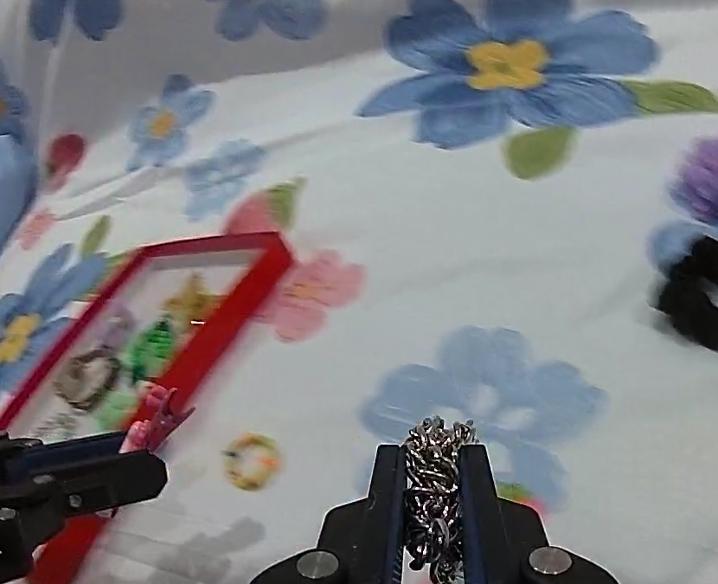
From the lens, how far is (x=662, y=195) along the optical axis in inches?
11.30

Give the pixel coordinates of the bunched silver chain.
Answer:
(437, 500)

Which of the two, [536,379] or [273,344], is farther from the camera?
[273,344]

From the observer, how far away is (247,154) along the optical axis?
0.547 meters

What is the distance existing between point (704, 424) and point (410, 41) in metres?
0.480

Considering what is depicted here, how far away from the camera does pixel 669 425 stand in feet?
0.604

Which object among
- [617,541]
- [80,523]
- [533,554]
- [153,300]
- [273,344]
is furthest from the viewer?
[153,300]

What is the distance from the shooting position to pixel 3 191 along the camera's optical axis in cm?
72.2

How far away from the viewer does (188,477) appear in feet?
0.881

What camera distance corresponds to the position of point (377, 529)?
84 mm

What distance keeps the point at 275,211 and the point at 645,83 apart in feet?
1.098

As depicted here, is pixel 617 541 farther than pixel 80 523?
No

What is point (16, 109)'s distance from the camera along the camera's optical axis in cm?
73.0

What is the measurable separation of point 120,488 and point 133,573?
0.332ft

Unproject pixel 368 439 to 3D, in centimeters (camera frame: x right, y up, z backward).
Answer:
(0.4, -6.9, -24.4)

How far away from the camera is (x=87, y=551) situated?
0.251 meters

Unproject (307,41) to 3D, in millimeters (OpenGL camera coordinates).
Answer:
(-64, 282, -554)

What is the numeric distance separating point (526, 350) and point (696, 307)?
84mm
